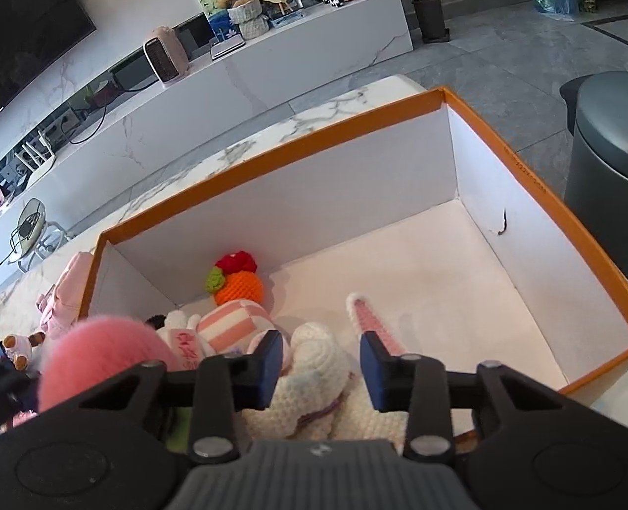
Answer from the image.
Depth-wise, the surface at (257, 141) exceeds the cream crocheted rabbit at (314, 364) by 12.8 inches.
Seen from the camera, the orange-rimmed box at (513, 160) lies at a depth of 6.9 inches.
Measured from the camera, the surface at (592, 157) is 14.0 inches away.
The surface at (433, 96) appears at a camera distance of 9.2 inches.
Between the surface at (495, 221) and the surface at (485, 84), the more distant from the lens is the surface at (485, 84).
From the look of it, the surface at (439, 432) is 2.4 inches from the camera.
The camera's distance to the surface at (99, 168) comes out to 55.3 inches.
